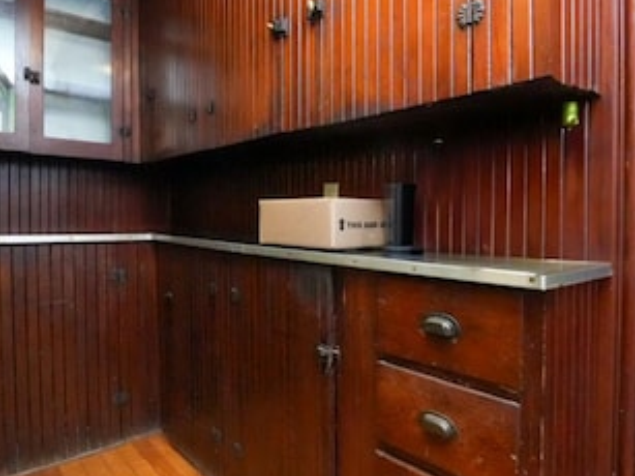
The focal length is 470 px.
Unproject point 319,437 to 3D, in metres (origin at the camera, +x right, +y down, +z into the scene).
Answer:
(0.02, 0.59, 1.43)

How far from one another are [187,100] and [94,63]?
0.72 metres

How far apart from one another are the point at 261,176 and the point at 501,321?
59.1 inches

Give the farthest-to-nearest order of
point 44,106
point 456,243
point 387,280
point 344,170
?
point 44,106 → point 344,170 → point 456,243 → point 387,280

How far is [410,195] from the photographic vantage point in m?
1.47

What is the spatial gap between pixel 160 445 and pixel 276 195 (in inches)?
57.8

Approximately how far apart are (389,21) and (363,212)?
1.81 feet

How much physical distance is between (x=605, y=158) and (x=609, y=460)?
0.73 metres

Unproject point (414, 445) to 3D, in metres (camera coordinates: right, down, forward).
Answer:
(0.24, 0.50, 1.14)

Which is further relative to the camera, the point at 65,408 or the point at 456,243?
the point at 65,408

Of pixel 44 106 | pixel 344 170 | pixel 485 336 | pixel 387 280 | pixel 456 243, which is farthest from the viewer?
pixel 44 106

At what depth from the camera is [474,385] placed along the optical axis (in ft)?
3.34

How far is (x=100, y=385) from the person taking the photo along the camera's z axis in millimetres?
2562

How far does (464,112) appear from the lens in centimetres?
128

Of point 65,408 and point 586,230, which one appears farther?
point 65,408

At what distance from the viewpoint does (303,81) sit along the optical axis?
5.06 feet

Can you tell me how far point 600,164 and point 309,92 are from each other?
88cm

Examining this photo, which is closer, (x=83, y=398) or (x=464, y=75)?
(x=464, y=75)

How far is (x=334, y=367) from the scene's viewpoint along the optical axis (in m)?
1.37

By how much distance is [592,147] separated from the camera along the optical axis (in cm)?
110

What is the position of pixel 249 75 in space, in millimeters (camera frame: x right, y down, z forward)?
(-248, -624, 1802)

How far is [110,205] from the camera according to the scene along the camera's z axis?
269 centimetres

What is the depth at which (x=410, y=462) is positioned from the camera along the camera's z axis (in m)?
1.16
